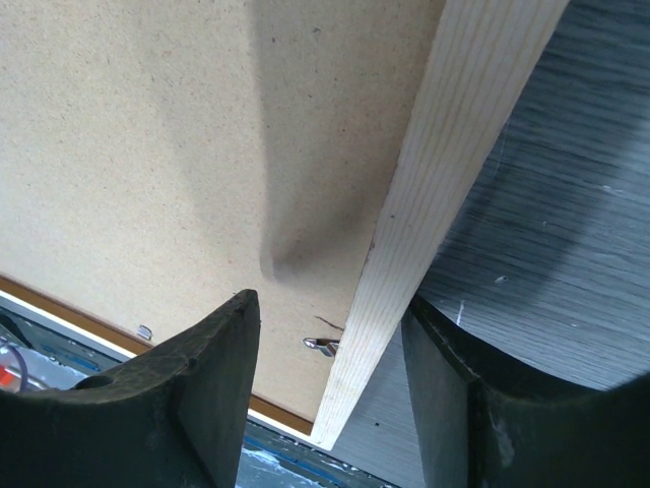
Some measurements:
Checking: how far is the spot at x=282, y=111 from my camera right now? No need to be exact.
0.10 m
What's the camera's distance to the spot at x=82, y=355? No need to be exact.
0.45 m
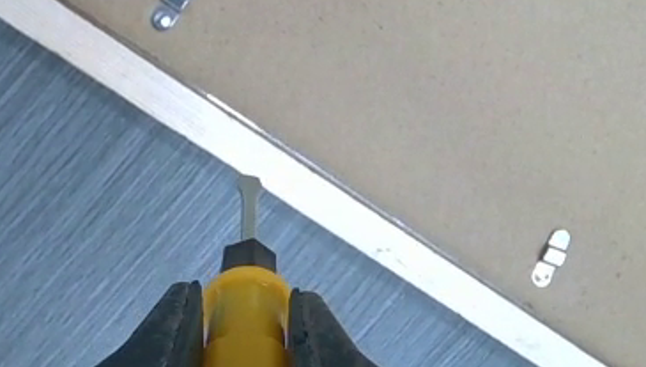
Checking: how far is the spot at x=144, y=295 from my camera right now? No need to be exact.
0.29 m
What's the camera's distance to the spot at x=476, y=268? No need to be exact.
0.30 m
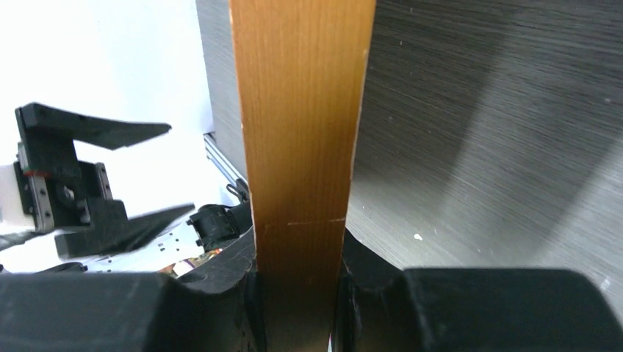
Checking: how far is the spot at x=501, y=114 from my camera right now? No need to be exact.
0.23 m
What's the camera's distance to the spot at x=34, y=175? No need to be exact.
0.27 m
